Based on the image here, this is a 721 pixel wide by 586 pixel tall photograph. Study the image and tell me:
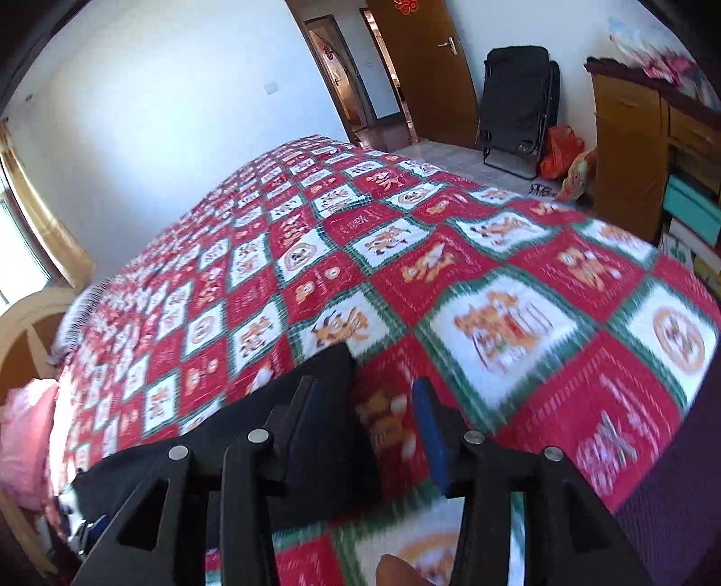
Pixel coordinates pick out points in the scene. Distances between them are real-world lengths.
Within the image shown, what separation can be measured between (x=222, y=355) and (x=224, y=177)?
7.273ft

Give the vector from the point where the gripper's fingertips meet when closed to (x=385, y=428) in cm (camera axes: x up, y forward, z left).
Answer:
(-3.0, 1.7, -1.2)

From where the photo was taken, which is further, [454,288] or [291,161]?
[291,161]

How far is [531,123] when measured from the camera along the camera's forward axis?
1141 mm

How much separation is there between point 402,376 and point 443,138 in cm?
276.6

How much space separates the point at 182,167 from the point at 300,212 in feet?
6.745

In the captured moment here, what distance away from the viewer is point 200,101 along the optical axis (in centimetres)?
143.6

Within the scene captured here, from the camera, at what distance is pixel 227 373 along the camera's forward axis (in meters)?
0.291

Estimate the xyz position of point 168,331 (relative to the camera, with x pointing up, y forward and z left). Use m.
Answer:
(-0.039, 0.424, 0.363)

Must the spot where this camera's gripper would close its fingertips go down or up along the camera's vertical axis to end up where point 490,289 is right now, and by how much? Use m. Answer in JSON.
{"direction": "up", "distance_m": 0.051}

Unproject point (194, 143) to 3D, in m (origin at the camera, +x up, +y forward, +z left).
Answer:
(1.355, 1.633, 1.365)

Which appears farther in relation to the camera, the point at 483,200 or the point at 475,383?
the point at 483,200

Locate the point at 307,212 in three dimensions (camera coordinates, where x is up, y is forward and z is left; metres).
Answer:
(0.190, 0.505, 0.108)

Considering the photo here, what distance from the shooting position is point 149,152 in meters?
1.467

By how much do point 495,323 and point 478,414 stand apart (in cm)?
5.9

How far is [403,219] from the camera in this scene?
339 mm

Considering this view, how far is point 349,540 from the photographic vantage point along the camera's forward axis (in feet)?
0.348

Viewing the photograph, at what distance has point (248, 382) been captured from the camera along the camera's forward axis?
0.851 feet

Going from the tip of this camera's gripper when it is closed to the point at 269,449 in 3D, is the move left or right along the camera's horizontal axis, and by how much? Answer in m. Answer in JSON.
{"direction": "left", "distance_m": 0.029}

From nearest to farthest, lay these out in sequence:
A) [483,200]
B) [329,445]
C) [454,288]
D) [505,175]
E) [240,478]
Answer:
1. [240,478]
2. [329,445]
3. [454,288]
4. [483,200]
5. [505,175]

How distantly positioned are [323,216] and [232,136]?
205.7cm

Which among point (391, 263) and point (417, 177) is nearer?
point (391, 263)

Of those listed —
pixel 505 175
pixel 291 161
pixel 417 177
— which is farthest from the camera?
pixel 505 175

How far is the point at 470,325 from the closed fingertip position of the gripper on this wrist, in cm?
7.7

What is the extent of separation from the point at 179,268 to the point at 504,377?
28.21 inches

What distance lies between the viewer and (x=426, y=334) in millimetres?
176

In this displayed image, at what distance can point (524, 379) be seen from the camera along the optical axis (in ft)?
0.394
